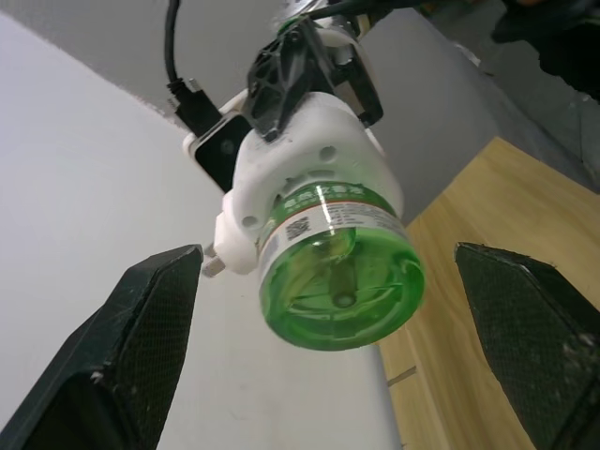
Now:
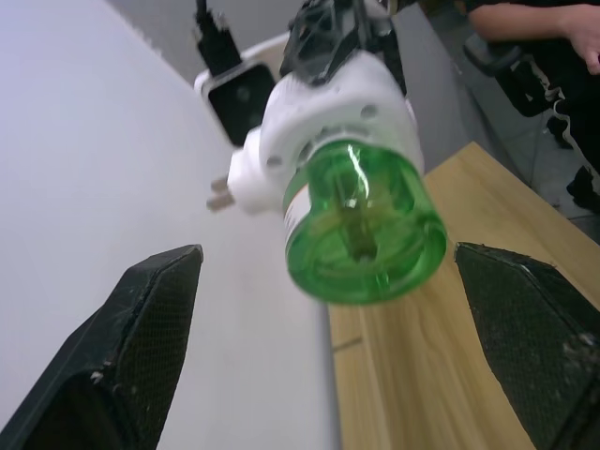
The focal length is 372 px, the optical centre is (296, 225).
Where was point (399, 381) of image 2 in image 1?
[462, 410]
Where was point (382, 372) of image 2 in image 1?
[442, 403]
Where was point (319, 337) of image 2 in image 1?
[370, 372]
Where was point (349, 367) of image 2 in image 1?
[406, 400]
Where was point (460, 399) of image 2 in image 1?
hidden
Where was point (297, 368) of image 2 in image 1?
[351, 410]
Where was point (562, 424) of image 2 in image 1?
on the gripper
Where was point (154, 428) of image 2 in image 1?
on the gripper
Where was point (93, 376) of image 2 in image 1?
on the gripper
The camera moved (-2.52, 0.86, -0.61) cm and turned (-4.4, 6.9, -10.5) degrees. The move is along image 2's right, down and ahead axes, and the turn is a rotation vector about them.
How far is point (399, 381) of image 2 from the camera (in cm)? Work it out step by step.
In image 1: (462, 410)
Lens distortion: small
Without the rotation = (462, 410) rotated by (4.4, -6.9, 10.5) degrees = (376, 390)
Parallax in x = 376 - 399 = -23 px
Pixels from centre = 376 - 296 = 80 px
Depth = (focal length × move right - pixels from centre × move ahead) / parallax = (372 × (-2.52) - 80 × (-0.61)) / (-23) = (-937.44 - (-48.8)) / (-23) = -888.64 / (-23) = 38.6 cm
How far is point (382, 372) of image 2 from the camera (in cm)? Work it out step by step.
In image 1: (442, 403)
Lens distortion: small
Without the rotation = (442, 403) rotated by (4.4, -6.9, 10.5) degrees = (359, 382)
Parallax in x = 359 - 382 = -23 px
Pixels from centre = 359 - 296 = 63 px
Depth = (focal length × move right - pixels from centre × move ahead) / parallax = (372 × (-2.52) - 63 × (-0.61)) / (-23) = (-937.44 - (-38.43)) / (-23) = -899.01 / (-23) = 39.1 cm
